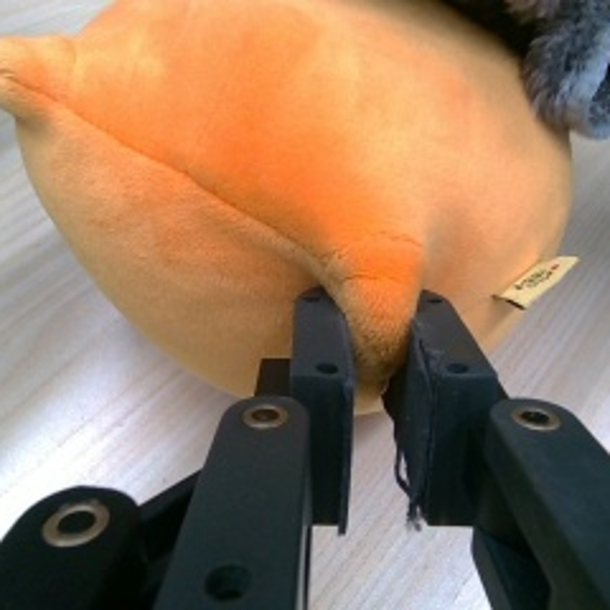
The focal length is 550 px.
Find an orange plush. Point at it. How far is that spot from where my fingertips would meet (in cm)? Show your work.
Where the fingertips would meet: at (370, 336), depth ≈ 11.2 cm
Orange plush: at (291, 166), depth ≈ 10.1 cm
Forward = object depth − fingertip depth = 10.1 − 11.2 = -1.1 cm
Right of the fingertips ≈ -1.6 cm
Down from the fingertips ≈ -3.2 cm
Distance = √(forward² + right² + down²) = √((-1.1)² + (-1.6)² + (-3.2)²) = 3.7 cm
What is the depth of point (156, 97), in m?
0.102
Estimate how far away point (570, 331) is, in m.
0.199
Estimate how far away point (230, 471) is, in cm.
6.1
